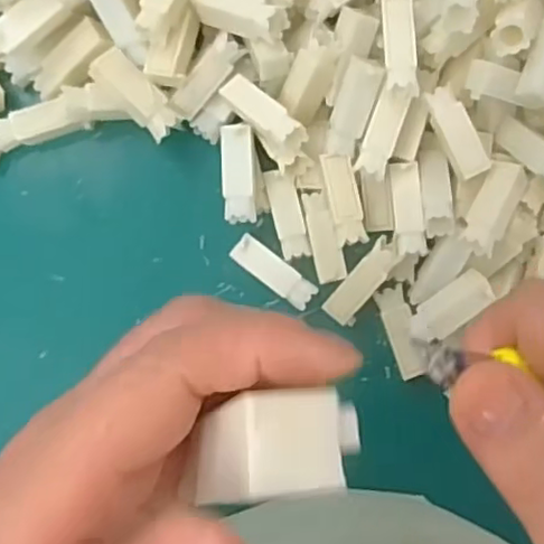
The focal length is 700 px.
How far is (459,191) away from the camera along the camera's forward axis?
44.9 centimetres

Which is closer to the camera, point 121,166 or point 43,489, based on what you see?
point 43,489

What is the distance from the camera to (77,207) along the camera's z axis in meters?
0.512

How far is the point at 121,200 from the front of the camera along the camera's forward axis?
509mm

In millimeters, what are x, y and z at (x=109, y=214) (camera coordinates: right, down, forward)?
(-110, -41, 511)

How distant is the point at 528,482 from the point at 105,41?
0.396 m

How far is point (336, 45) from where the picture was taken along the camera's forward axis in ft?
1.435

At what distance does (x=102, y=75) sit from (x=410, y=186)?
20.7 cm

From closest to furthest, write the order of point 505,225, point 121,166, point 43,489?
1. point 43,489
2. point 505,225
3. point 121,166

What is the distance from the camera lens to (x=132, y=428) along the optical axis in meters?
0.146

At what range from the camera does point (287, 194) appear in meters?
0.472

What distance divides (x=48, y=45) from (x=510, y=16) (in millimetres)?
298

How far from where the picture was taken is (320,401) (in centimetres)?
14.4

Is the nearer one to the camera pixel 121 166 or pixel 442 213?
pixel 442 213

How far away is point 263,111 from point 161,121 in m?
0.066

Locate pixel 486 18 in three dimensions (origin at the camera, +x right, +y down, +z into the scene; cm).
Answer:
(13.7, -16.2, 42.5)

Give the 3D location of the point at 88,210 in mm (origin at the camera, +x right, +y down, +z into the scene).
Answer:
(-123, -44, 512)

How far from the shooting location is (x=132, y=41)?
460 mm

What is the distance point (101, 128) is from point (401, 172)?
210 millimetres

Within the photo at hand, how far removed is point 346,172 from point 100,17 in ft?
0.595

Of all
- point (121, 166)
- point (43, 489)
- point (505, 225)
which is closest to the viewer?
point (43, 489)

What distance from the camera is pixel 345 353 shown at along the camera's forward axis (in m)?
0.148
